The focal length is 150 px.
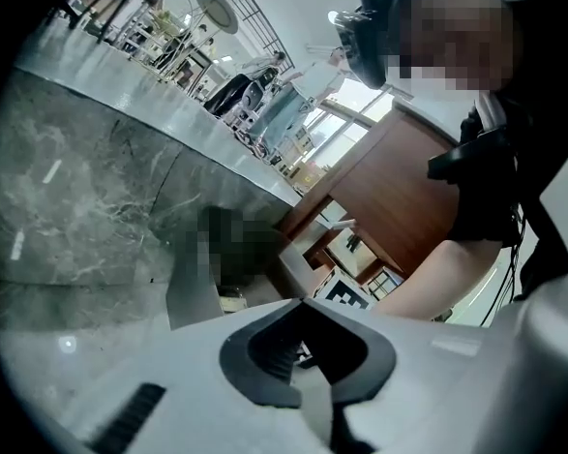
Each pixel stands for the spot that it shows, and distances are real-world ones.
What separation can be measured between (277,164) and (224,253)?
8.032 feet

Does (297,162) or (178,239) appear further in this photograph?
(297,162)

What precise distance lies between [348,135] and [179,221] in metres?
4.186

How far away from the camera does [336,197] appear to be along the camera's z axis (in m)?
0.360

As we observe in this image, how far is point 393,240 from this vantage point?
0.291 m

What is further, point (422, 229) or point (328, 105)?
point (328, 105)

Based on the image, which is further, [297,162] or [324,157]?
[324,157]

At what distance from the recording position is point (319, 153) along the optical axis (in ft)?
11.529

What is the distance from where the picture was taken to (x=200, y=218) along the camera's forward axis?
22.9 centimetres

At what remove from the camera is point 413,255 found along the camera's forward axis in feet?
0.884

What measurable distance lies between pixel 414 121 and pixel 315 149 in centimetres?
378.7

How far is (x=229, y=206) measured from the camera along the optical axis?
0.259 meters

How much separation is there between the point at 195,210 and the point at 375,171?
0.401m

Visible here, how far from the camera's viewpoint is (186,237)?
0.755 ft

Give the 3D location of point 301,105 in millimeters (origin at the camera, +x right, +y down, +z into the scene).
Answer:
(143, -1174, 1155)

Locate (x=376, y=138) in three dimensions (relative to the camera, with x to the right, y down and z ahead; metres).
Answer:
(0.248, -0.243, 0.316)

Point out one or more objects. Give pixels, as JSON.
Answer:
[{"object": "forearm", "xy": [438, 274]}]

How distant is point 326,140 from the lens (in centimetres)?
343.3
